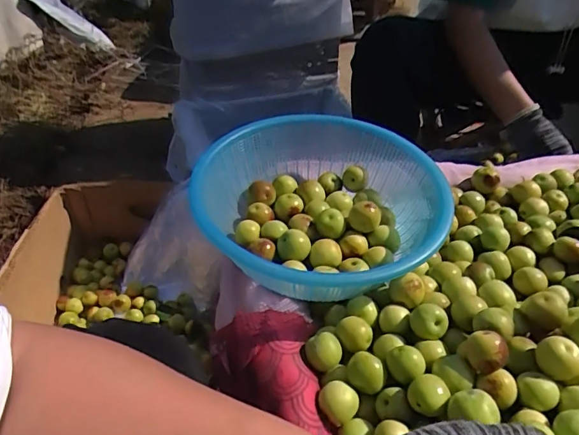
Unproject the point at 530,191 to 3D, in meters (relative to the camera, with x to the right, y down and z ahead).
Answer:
(0.327, -0.035, 0.650)

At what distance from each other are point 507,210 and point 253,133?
13.37 inches

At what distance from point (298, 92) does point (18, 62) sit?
6.059ft

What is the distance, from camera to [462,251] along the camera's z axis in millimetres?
563

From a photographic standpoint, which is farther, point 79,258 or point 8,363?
point 79,258

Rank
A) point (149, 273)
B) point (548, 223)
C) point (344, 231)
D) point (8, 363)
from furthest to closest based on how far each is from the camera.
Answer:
point (149, 273)
point (548, 223)
point (344, 231)
point (8, 363)

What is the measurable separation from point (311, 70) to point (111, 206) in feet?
2.146

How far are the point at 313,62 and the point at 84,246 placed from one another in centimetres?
75.4

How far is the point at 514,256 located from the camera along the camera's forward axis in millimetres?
553

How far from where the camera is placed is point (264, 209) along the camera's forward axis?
0.579 metres

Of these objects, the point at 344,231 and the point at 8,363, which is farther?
the point at 344,231

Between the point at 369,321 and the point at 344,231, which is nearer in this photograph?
the point at 369,321

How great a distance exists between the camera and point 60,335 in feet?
0.946

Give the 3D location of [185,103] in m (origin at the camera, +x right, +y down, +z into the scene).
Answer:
(-0.301, -0.327, 1.330)

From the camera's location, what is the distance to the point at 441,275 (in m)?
0.505

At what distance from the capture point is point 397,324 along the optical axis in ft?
1.483

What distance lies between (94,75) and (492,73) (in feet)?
7.266

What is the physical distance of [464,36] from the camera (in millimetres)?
911

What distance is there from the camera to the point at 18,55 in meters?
2.449

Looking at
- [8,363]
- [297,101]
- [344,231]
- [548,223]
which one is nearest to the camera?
[8,363]

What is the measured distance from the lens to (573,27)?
91.2 cm

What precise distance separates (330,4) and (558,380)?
3.369 feet

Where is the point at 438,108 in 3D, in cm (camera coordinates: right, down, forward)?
(34.7, -25.6, 110.8)
